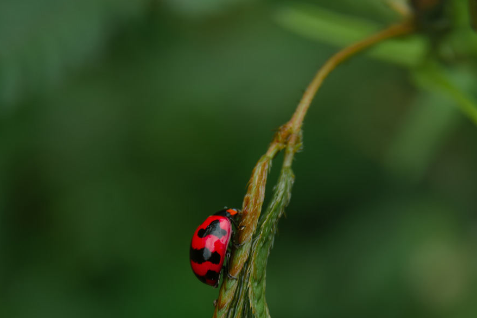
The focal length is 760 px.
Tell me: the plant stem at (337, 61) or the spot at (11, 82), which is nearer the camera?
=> Looking at the plant stem at (337, 61) and the spot at (11, 82), the camera sits closer to the plant stem at (337, 61).
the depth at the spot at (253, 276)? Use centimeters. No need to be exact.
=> The camera is separated from the spot at (253, 276) by 4 centimeters.
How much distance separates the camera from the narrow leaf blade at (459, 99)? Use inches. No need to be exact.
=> The distance between the lens and the narrow leaf blade at (459, 99) is 2 inches.
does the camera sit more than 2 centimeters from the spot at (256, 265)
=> Yes.
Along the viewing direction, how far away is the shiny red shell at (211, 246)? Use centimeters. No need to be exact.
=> The estimated depth of the shiny red shell at (211, 246) from the camera is 6 centimeters.
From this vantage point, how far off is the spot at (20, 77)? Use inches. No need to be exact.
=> The camera is separated from the spot at (20, 77) by 3 inches.
